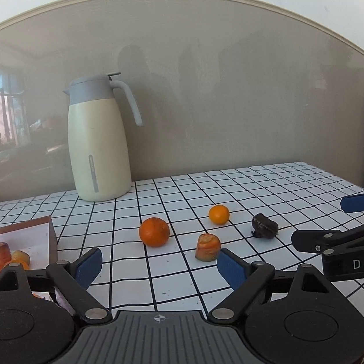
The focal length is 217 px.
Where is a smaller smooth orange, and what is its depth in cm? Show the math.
Pixel: (218, 214)
Endpoints: (212, 206), (226, 223)
Size in the image = sqrt((226 - 212)**2 + (223 - 206)**2) = 22 px
Actual size ~ 3.3 cm
Distance = focal length * actual size / size in the image = 217 * 3.3 / 22 = 32.5 cm
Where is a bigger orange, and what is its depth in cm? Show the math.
Pixel: (154, 232)
Endpoints: (138, 232), (170, 232)
Size in the image = 170 - 138 = 32 px
Actual size ~ 4.2 cm
Distance = focal length * actual size / size in the image = 217 * 4.2 / 32 = 28.5 cm
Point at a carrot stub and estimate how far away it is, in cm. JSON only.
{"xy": [207, 247], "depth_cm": 24.7}
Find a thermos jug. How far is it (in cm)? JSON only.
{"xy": [99, 138], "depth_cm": 40.4}
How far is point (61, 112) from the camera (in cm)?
48.8
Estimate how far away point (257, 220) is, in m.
0.27
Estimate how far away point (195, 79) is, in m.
0.50
